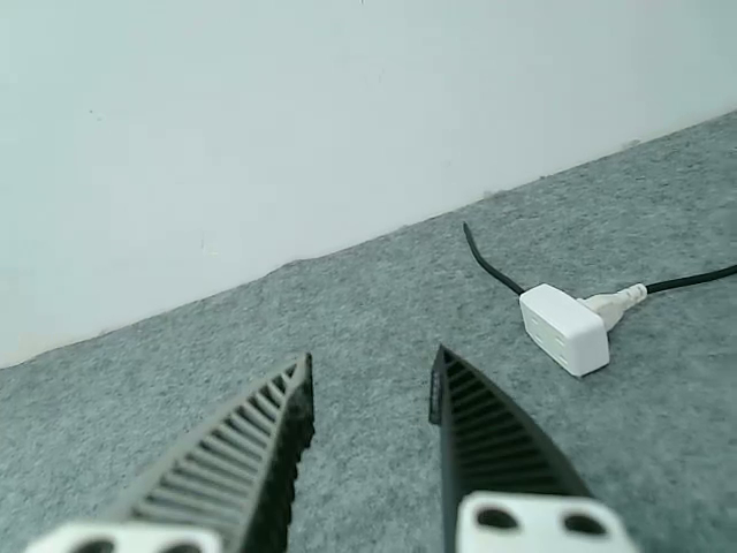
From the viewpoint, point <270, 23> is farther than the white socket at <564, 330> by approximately 12.5 centimeters.
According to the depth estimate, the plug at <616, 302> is 26.9 centimeters from the camera.
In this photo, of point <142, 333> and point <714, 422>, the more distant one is point <142, 333>.
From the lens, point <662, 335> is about 26.3 centimeters away.
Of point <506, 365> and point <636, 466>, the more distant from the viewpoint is point <506, 365>.
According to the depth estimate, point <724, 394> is 22.5 centimeters from the camera.
